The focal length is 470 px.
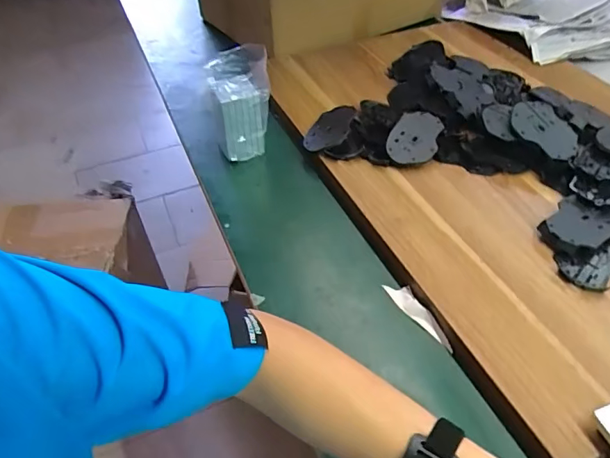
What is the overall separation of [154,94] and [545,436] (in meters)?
2.062

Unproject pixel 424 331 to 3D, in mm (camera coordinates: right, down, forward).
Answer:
(137, 117, 534)

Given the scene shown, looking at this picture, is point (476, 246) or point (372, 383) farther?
point (476, 246)

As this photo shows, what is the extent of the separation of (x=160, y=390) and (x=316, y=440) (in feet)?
0.400

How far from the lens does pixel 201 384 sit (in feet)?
1.104

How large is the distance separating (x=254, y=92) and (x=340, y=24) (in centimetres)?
46.6

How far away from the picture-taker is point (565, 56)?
0.950 m

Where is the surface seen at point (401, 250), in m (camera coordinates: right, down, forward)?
(0.122, 0.027, 0.589)

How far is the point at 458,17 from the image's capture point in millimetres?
1132

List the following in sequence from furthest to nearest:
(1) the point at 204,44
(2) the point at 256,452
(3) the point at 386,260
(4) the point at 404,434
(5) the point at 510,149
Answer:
(2) the point at 256,452
(1) the point at 204,44
(5) the point at 510,149
(3) the point at 386,260
(4) the point at 404,434

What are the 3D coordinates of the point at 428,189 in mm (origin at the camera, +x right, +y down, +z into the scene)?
(178, -57, 669)

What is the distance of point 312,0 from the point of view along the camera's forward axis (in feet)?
3.065

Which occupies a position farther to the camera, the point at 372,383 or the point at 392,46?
the point at 392,46

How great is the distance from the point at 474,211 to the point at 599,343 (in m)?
0.221

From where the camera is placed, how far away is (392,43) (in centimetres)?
102.3

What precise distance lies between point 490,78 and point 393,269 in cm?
49.6

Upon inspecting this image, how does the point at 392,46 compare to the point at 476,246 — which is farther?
the point at 392,46

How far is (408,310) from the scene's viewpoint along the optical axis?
55.6cm

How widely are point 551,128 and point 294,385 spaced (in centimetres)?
57.0

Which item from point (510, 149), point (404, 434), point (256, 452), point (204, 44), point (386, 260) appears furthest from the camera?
point (256, 452)

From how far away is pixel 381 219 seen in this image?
62.1 centimetres

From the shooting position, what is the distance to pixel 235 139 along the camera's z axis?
0.720 meters

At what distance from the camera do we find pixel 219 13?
103.8cm
